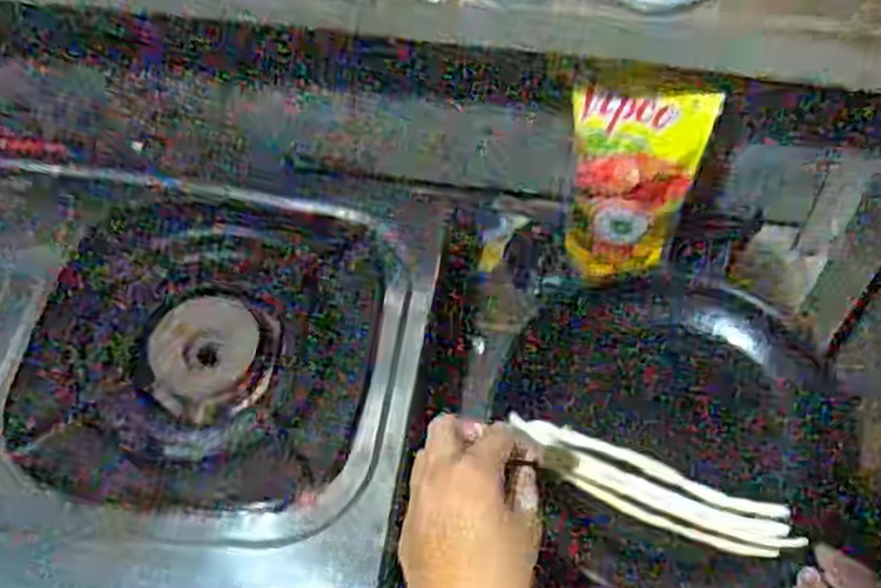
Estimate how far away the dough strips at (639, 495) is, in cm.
62.0
